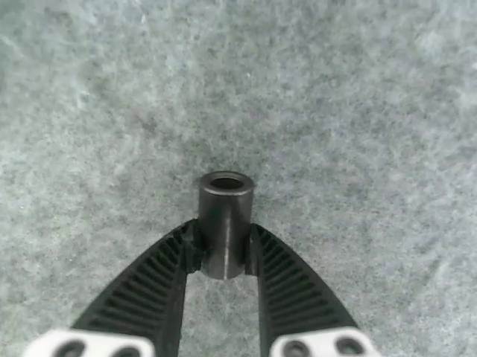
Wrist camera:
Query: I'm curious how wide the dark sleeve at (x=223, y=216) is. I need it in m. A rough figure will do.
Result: approx. 0.02 m
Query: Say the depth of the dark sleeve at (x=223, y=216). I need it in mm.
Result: approx. 114 mm
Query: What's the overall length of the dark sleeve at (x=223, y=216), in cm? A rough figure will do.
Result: approx. 4 cm
